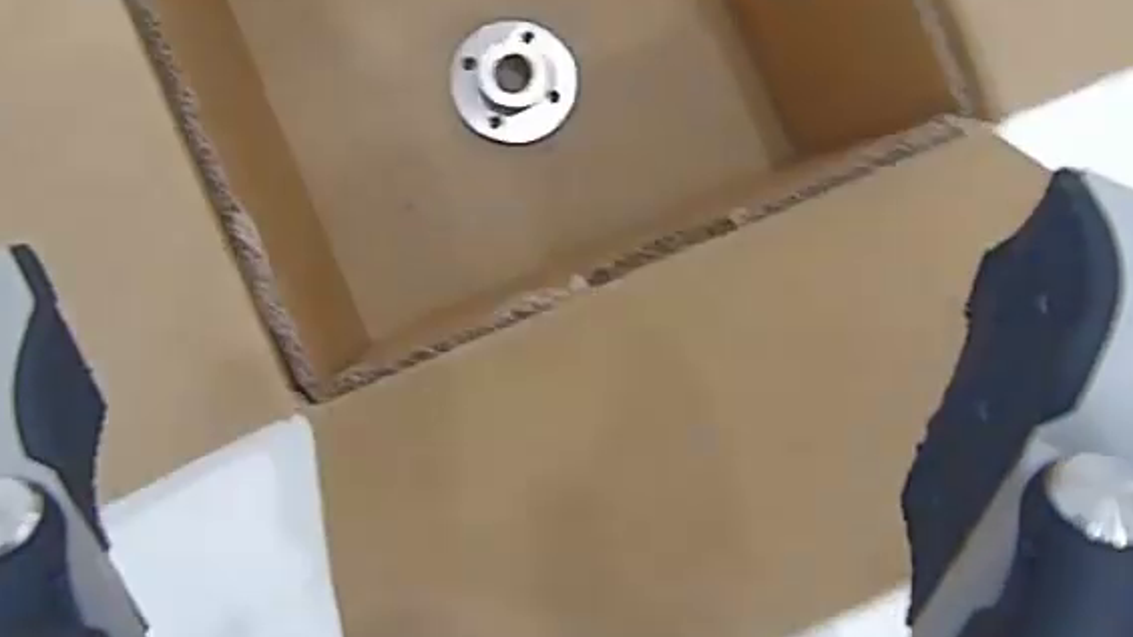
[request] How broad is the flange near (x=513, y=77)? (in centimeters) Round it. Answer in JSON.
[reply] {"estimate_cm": 6}
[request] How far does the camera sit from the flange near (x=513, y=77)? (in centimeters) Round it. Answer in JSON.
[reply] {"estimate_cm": 44}
